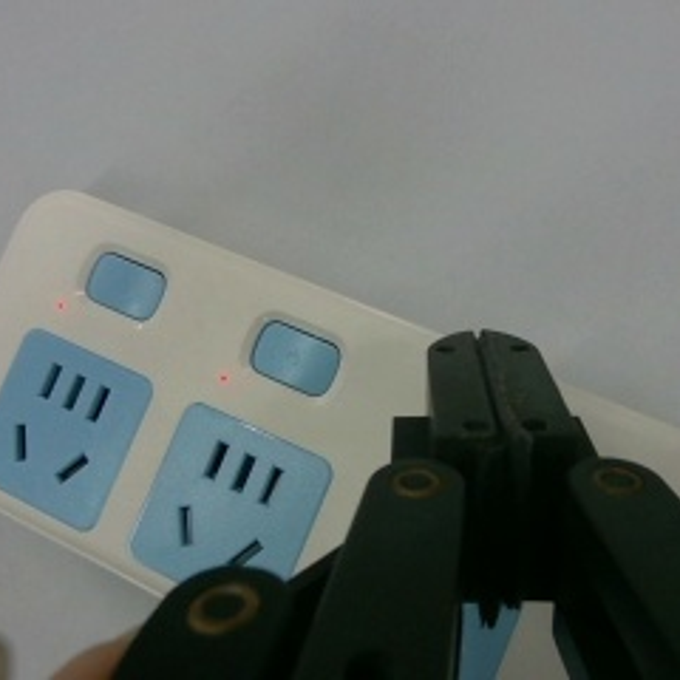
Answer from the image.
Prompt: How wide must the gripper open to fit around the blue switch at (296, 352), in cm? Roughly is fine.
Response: 1

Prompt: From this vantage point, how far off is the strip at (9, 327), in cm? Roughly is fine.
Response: 14

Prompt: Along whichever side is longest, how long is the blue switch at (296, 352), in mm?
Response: 18

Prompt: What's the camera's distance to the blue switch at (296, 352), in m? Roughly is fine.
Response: 0.13

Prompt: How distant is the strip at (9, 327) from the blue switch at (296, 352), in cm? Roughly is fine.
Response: 7

